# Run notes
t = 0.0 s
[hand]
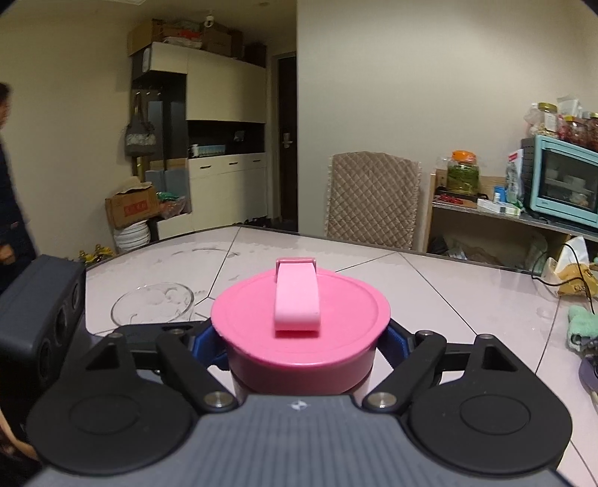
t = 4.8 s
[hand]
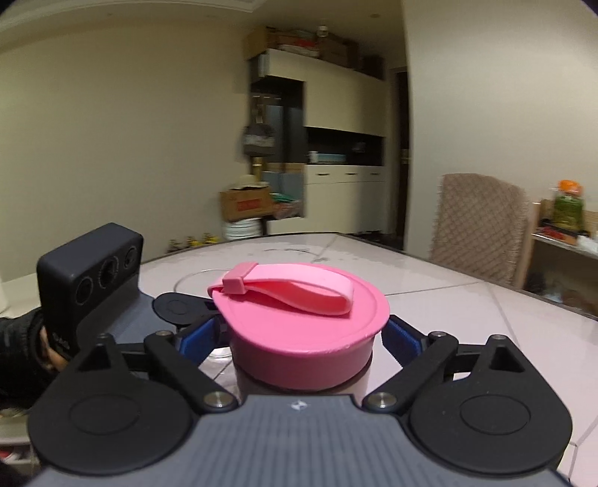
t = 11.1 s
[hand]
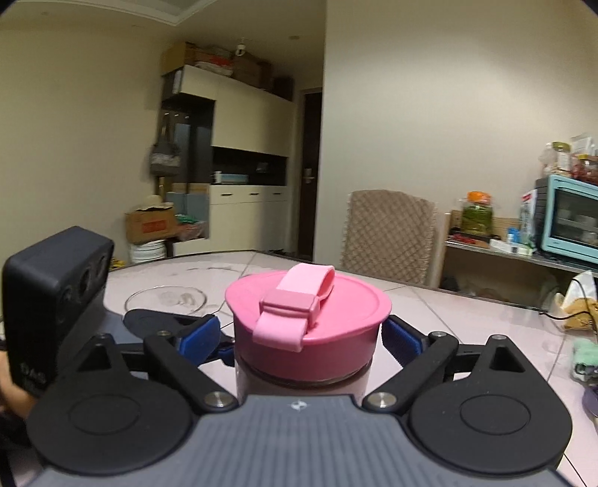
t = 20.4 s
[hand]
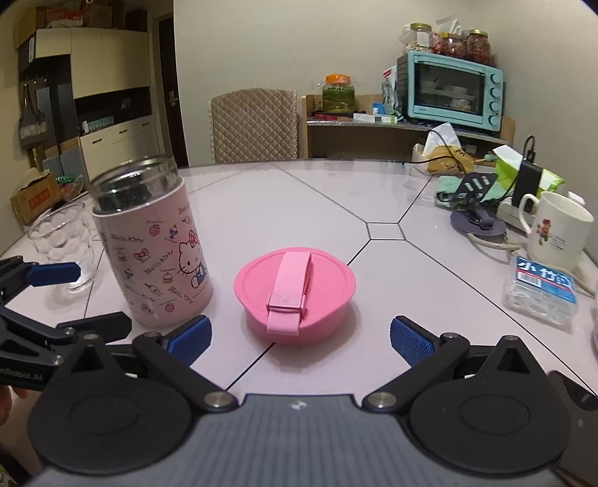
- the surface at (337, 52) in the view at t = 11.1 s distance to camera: 129.3 cm
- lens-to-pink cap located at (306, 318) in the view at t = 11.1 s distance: 10.2 cm
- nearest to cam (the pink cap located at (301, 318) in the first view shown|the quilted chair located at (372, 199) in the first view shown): the pink cap
